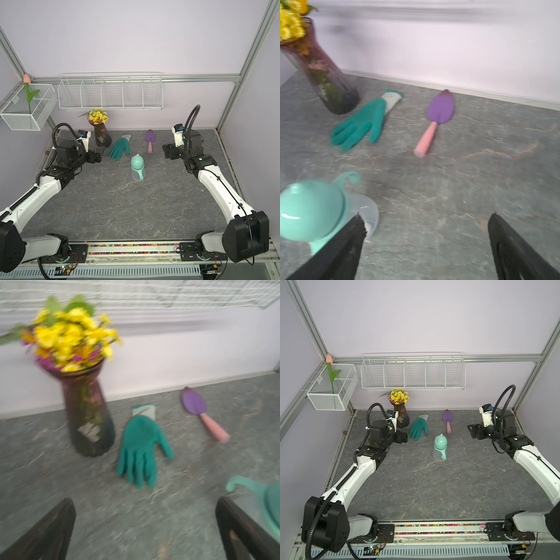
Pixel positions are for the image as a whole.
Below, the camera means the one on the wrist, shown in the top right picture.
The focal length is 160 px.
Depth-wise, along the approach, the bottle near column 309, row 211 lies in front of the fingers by 0.060 meters.
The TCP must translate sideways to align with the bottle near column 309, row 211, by 0.133 meters left.
